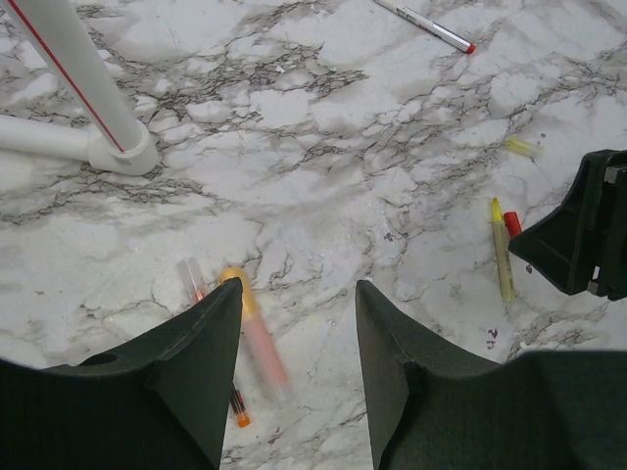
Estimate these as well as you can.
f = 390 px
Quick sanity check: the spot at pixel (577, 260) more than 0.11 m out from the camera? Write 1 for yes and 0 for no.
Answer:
1
